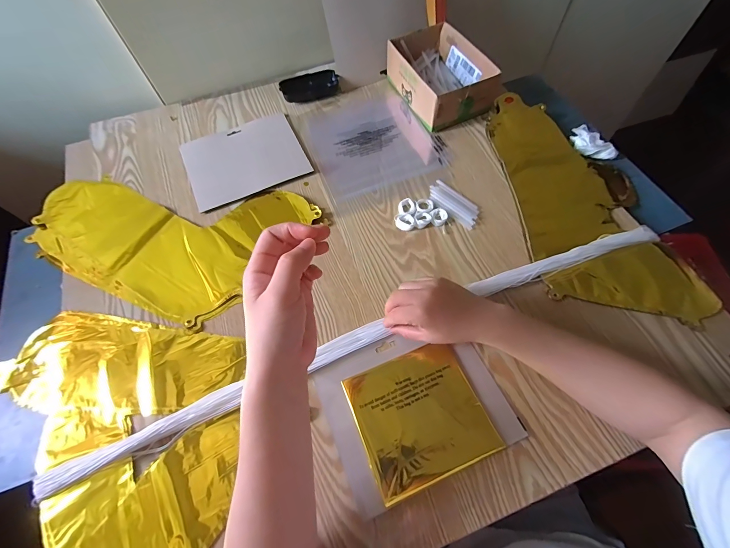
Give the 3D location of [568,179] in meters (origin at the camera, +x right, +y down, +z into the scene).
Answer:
(0.318, -0.148, 0.523)

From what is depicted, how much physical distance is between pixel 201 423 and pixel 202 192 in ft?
1.184

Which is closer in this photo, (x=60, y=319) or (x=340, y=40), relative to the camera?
(x=60, y=319)

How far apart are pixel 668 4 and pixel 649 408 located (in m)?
1.415

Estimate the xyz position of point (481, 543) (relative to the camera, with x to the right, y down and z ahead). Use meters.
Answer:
(0.154, 0.356, 0.442)

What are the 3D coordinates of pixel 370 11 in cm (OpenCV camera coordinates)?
(1.0, -48.6, 61.8)

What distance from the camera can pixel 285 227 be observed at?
0.259m

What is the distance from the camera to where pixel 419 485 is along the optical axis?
35.0cm

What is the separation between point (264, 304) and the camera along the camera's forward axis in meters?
0.230

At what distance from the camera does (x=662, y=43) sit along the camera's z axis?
44.98 inches

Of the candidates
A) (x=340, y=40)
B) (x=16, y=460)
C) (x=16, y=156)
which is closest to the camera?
(x=16, y=460)

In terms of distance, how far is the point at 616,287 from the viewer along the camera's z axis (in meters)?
0.436

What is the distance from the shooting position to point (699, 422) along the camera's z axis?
0.294m

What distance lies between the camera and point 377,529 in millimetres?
331

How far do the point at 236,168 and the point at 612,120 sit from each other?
1.666 m

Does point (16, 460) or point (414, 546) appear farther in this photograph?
point (16, 460)

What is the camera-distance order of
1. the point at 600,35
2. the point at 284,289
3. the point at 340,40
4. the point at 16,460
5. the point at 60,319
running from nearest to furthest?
the point at 284,289
the point at 16,460
the point at 60,319
the point at 340,40
the point at 600,35

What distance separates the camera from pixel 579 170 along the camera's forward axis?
53.7cm

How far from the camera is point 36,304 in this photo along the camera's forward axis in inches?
21.48

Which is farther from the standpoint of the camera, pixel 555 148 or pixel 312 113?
pixel 312 113

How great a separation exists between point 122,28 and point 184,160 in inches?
8.57

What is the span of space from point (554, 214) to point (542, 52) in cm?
67.4

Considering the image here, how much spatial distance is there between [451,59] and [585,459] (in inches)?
26.58
